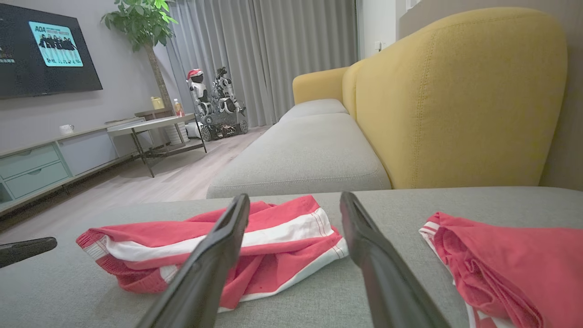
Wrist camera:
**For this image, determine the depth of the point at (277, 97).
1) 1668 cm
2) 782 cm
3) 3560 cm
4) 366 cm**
4

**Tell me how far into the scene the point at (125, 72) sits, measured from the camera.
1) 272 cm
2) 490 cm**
1

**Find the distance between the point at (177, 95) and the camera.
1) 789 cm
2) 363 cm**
2

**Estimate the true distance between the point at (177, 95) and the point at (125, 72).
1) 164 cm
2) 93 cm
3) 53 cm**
2

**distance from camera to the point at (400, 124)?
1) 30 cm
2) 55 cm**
2

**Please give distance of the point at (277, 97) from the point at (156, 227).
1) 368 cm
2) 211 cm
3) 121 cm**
1

